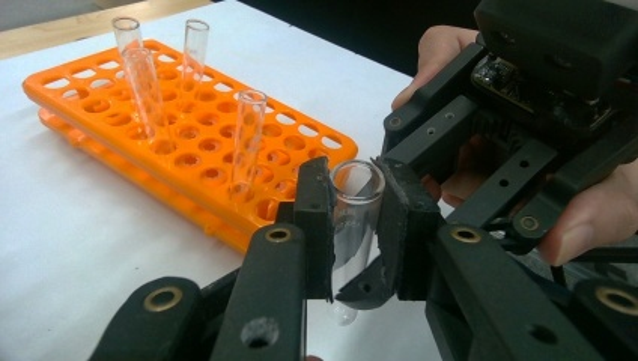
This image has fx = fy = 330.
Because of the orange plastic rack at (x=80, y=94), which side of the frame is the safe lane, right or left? right
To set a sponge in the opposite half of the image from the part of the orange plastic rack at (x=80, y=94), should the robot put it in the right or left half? right
